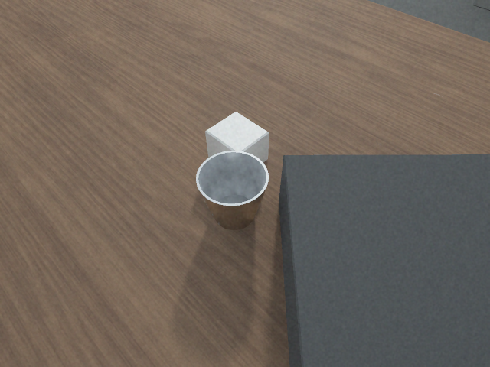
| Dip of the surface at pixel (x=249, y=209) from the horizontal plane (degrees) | 79 |
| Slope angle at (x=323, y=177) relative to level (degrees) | 0 |
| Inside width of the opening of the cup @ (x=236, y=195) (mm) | 45 |
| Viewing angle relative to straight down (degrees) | 40 |
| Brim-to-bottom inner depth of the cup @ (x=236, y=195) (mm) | 38 |
